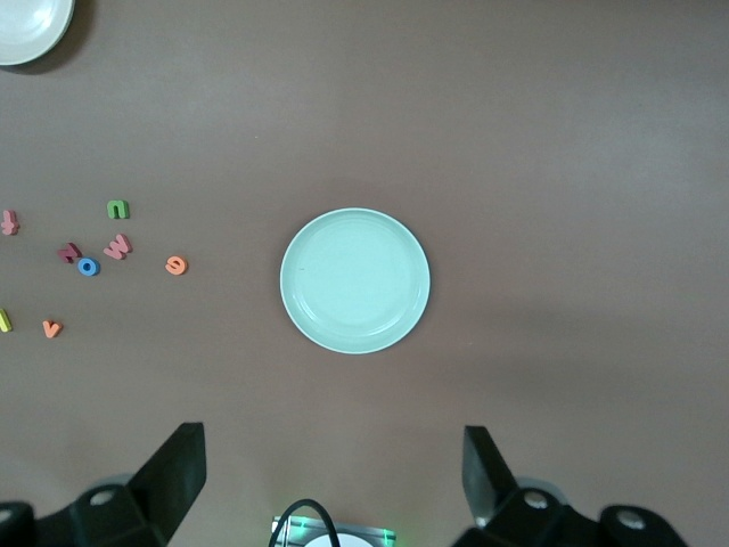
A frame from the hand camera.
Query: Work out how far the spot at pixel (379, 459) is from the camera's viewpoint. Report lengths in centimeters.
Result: 67.3 centimeters
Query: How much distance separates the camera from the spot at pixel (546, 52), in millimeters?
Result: 540 millimeters
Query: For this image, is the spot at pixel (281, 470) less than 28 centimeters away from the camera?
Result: no
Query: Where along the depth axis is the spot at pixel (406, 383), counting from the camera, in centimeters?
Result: 64.3 centimeters
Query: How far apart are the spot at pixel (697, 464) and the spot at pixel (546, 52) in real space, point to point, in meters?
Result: 0.636 meters
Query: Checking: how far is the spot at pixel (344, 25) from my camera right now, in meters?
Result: 0.539 meters
